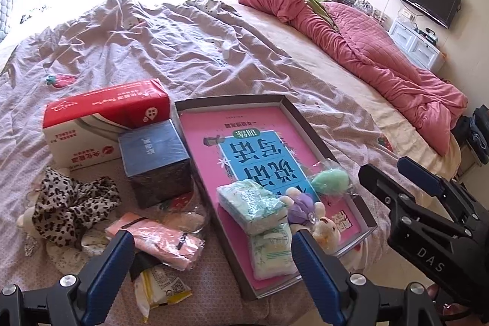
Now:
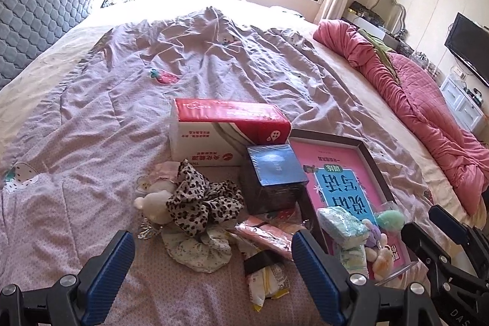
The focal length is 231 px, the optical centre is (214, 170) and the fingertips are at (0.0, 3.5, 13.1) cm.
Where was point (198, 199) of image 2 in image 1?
[59, 208]
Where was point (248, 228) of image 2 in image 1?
[116, 229]
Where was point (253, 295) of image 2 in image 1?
[138, 304]
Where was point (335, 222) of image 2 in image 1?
[236, 203]
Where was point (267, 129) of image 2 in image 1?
[139, 109]
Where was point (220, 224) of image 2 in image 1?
[94, 228]
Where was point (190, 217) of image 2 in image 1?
[56, 228]
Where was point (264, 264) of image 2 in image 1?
[143, 268]
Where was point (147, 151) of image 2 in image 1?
[38, 163]
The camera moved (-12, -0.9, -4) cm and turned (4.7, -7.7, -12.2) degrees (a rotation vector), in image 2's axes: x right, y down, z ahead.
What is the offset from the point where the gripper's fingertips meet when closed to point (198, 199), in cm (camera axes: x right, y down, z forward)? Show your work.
Match in image 1: (59, 208)
Lens distortion: too large to triangulate
Depth ≈ 25.2 cm
Right of the camera = (x - centre x) × depth / focal length = (198 - 214) × 25.2 / 231 = -1.7 cm
Down from the camera = (y - centre y) × depth / focal length = (199 - 170) × 25.2 / 231 = 3.2 cm
From the fingertips = (right, down, depth) - fingertips = (-1.7, 3.2, 25.2) - (0.0, 3.5, 13.1) = (-1.7, -0.3, 12.1) cm
Between the fingers? no
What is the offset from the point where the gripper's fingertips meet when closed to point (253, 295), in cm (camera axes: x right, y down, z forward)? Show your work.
Match in image 1: (138, 304)
Lens distortion: too large to triangulate
Depth ≈ 22.8 cm
Right of the camera ≈ 4.3 cm
Down from the camera ≈ 13.9 cm
From the fingertips = (right, down, depth) - fingertips = (4.3, 13.9, 22.8) - (0.0, 3.5, 13.1) = (4.3, 10.4, 9.7) cm
Between the fingers? no
